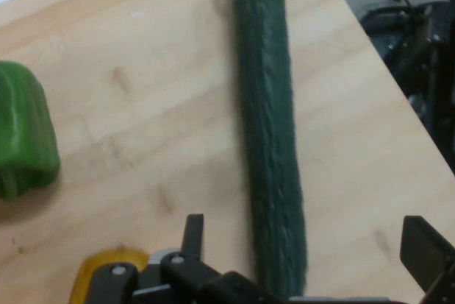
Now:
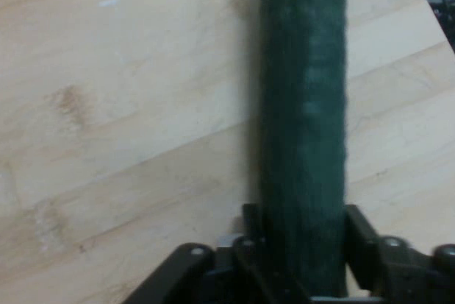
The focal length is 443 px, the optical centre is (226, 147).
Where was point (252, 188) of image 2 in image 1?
[235, 121]
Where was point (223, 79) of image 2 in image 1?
[212, 56]
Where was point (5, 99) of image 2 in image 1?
[78, 78]
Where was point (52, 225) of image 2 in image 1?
[112, 151]
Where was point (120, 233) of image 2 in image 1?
[155, 154]
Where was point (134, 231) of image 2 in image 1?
[163, 152]
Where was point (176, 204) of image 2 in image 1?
[188, 134]
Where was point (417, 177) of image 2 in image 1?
[341, 108]
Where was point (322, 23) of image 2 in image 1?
[267, 13]
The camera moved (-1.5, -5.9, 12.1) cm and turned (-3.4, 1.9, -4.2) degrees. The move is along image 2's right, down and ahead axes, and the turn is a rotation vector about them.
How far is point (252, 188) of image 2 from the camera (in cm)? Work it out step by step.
Same point in image 1: (235, 121)
Lens distortion: small
Without the rotation = (235, 121) rotated by (3.4, -1.9, 4.2) degrees = (223, 95)
Shift in y = 95 - 188 = -93 px
Pixels from centre = 95 - 147 = -52 px
Depth = (focal length * move down - pixels from centre * move ahead) / shift = (443 * (-5.9) - (-52) * 12.1) / (-93) = (-2613.7 - (-629.2)) / (-93) = -1984.5 / (-93) = 21.3 cm
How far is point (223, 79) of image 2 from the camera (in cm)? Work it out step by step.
Same point in image 1: (212, 56)
Lens distortion: small
Without the rotation = (212, 56) rotated by (3.4, -1.9, 4.2) degrees = (205, 27)
Shift in y = 27 - 79 = -52 px
Pixels from centre = 27 - 147 = -120 px
Depth = (focal length * move down - pixels from centre * move ahead) / shift = (443 * (-5.9) - (-120) * 12.1) / (-52) = (-2613.7 - (-1452)) / (-52) = -1161.7 / (-52) = 22.3 cm
